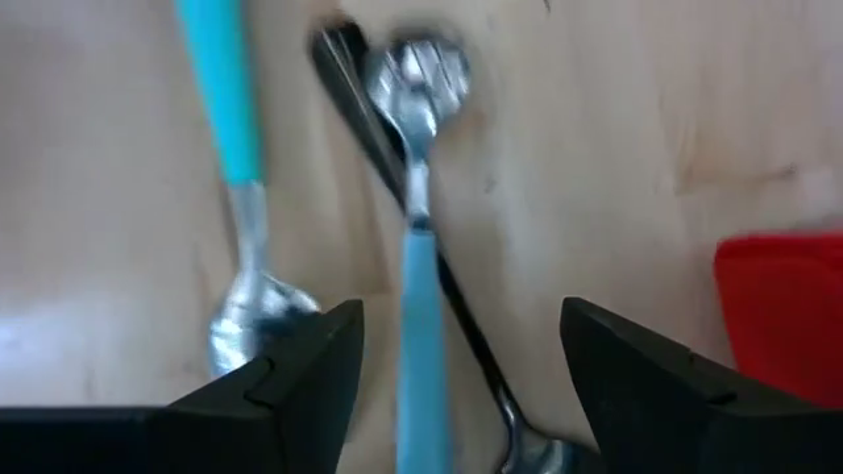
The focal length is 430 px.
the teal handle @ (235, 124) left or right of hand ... Left
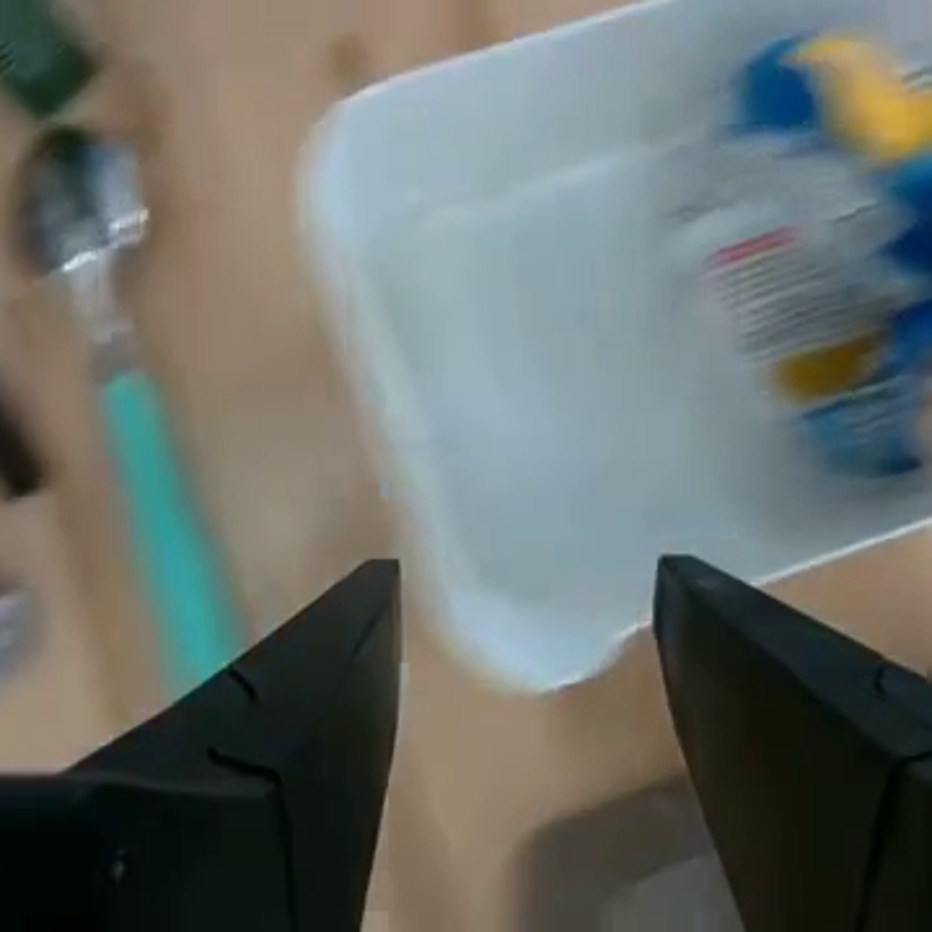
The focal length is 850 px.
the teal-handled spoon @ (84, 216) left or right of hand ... Left
